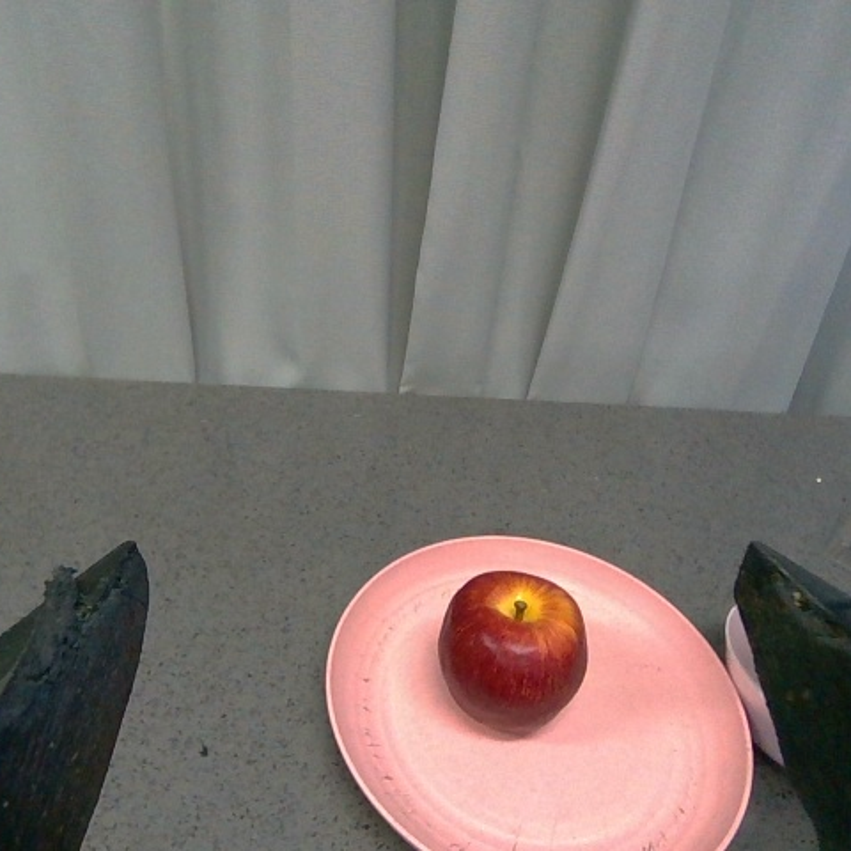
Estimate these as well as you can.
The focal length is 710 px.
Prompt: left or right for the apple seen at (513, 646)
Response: right

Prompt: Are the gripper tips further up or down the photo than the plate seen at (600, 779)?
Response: up

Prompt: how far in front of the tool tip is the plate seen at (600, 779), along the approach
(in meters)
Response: 0.150

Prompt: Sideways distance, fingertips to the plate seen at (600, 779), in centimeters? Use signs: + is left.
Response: -11.1

